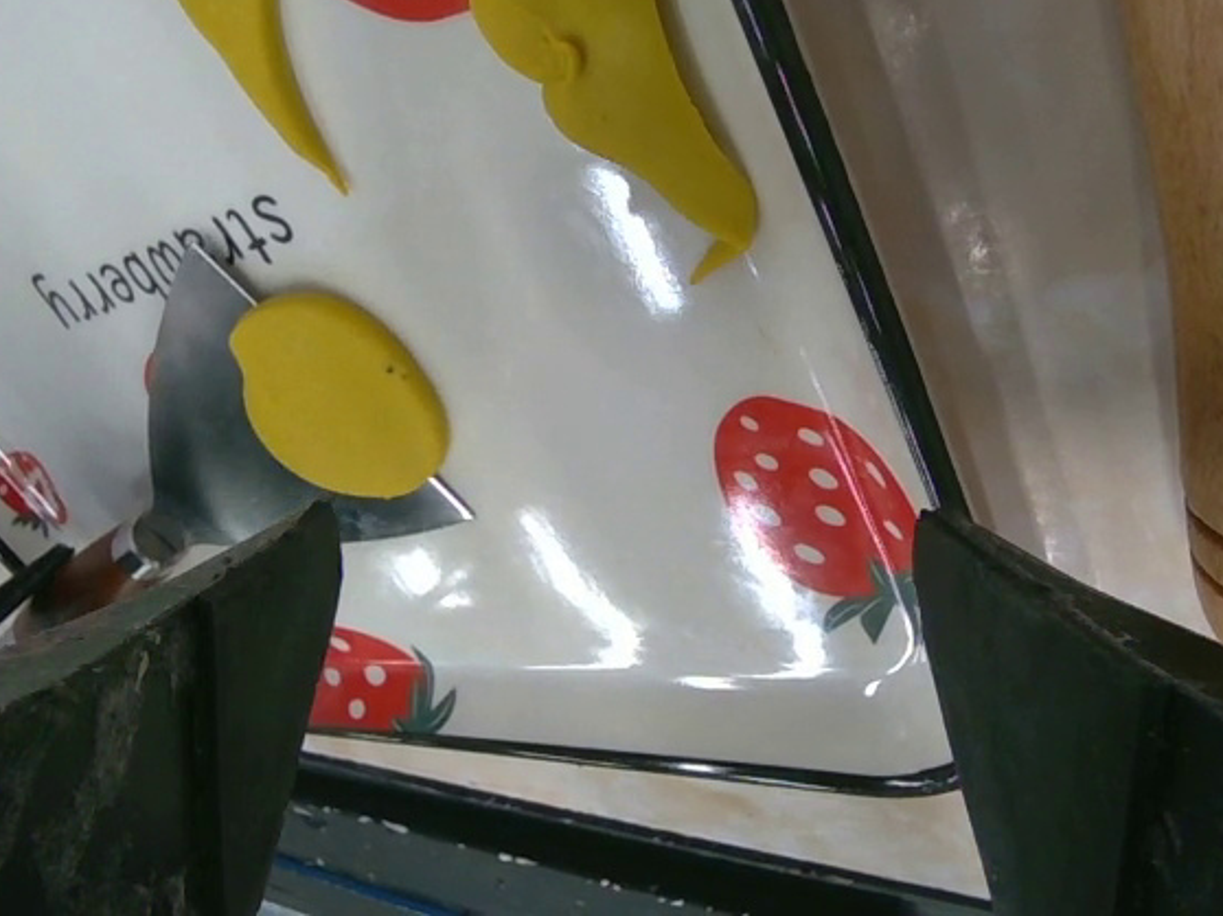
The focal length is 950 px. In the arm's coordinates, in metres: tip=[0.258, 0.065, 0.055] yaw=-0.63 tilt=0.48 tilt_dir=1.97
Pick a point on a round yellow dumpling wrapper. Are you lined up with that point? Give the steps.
Round yellow dumpling wrapper: pixel (345, 406)
Where the gripper would land: (717, 391)
Error right in the image ≈ -0.092 m
Error up in the image ≈ -0.031 m
Image right, in the arm's axes = (cos(yaw), sin(yaw)) = (cos(-0.63), sin(-0.63)) = (0.808, -0.589)
Image up, in the arm's axes = (-sin(yaw), cos(yaw)) = (0.589, 0.808)
Move = error right · image right + error up · image up = -0.092 · (0.808, -0.589) + (-0.031) · (0.589, 0.808) = (-0.093, 0.029) m
Target = tip + move = (0.258, 0.065) + (-0.093, 0.029) = (0.165, 0.094) m
Length of the move = √((-0.093)² + 0.029²) = 0.097 m
Lined up (within 0.02 m)? 0.097 ≥ 0.02, so no
